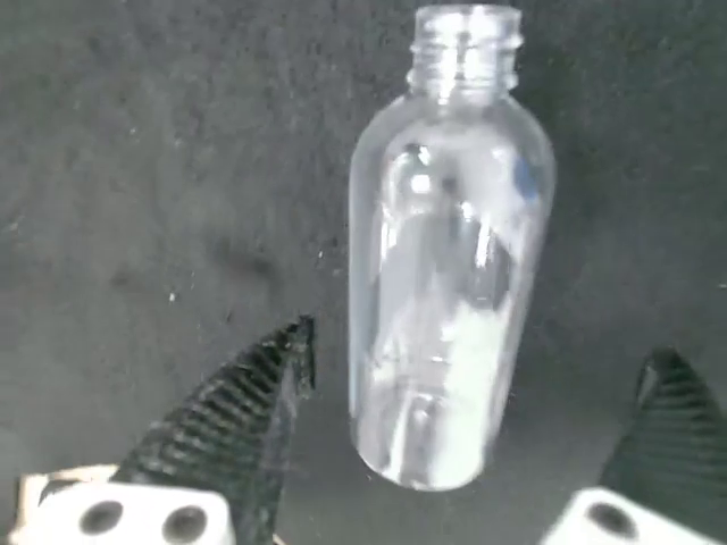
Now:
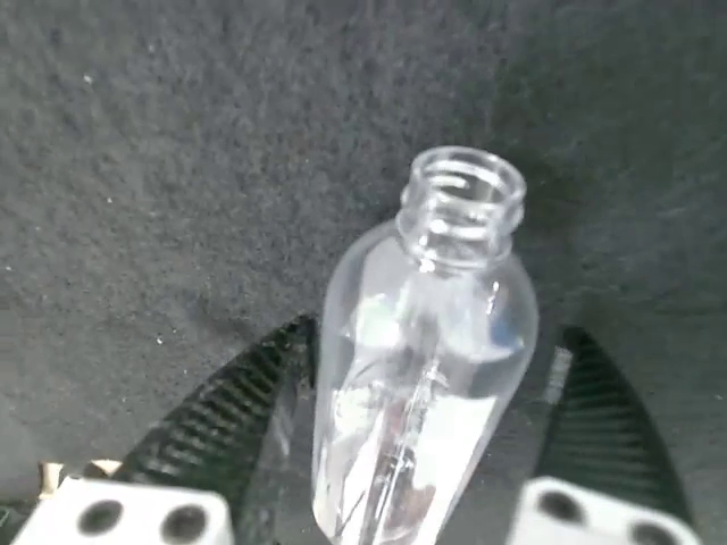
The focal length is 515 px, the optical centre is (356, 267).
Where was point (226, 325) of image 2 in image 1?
[246, 267]
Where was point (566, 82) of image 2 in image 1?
out of view
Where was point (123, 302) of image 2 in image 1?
[138, 254]
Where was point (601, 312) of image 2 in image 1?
[610, 199]
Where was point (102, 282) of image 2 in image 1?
[118, 232]
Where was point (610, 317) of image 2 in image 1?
[618, 202]
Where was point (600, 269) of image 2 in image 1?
[606, 151]
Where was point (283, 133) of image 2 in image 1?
[312, 38]
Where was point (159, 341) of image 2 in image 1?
[172, 297]
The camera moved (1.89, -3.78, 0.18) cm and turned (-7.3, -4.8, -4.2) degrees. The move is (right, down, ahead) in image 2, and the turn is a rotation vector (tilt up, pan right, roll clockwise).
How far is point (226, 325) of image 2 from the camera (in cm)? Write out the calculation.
In image 1: (246, 267)
Lens distortion: small
Corrected for the turn = (246, 267) rotated by (7.3, 4.8, 4.2) degrees = (292, 195)
Shift in y = 195 - 325 = -130 px
Pixels from centre = 195 - 267 = -72 px
Depth = (focal length * move down - pixels from centre * move ahead) / shift = (515 * (-3.78) - (-72) * 0.18) / (-130) = (-1946.7 - (-12.96)) / (-130) = -1933.74 / (-130) = 14.9 cm
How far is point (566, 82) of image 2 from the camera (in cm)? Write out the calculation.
In image 1: out of view, so can't triangulate
Estimated depth ≈ 8.8 cm
